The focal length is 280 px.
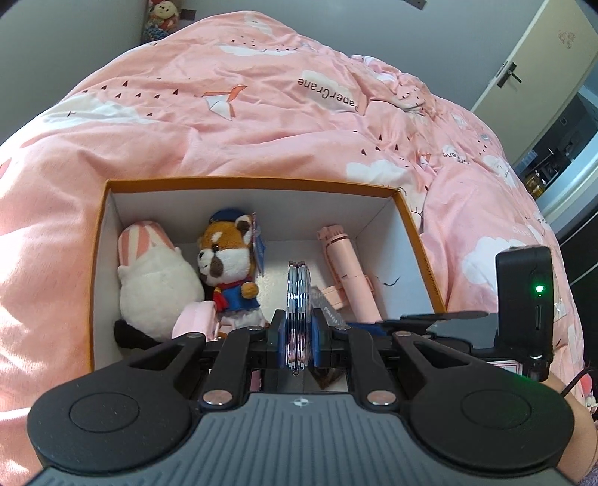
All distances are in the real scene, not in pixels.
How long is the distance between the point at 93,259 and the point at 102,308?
3.9 cm

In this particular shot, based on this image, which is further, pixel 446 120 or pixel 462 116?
pixel 462 116

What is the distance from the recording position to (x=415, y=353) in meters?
0.079

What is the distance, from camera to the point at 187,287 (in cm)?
23.2

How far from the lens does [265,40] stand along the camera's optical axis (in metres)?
0.797

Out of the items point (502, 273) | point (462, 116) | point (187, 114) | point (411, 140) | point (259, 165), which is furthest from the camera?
point (462, 116)

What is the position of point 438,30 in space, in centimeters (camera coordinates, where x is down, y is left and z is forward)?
(-154.4, -97.8, 131.4)

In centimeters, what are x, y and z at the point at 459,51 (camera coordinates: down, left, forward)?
(-144.0, -116.0, 138.8)

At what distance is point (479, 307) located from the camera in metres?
0.329

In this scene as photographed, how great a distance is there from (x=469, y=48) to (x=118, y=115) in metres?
2.212

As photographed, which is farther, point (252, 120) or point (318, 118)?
point (318, 118)

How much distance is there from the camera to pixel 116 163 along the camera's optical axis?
0.242 meters

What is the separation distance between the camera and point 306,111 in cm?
55.3

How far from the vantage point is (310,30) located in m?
1.502

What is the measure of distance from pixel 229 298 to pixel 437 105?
1.203 metres

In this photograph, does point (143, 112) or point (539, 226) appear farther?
point (539, 226)

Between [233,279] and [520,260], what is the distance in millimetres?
222

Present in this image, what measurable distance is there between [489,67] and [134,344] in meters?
2.448

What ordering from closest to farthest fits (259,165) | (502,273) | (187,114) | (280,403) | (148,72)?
(280,403) → (502,273) → (259,165) → (187,114) → (148,72)

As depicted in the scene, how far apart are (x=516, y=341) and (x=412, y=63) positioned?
84.62 inches

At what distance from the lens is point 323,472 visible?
0.127 feet

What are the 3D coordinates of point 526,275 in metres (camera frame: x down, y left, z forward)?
(0.013, -0.118, 0.110)

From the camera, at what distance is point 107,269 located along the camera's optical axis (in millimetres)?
193
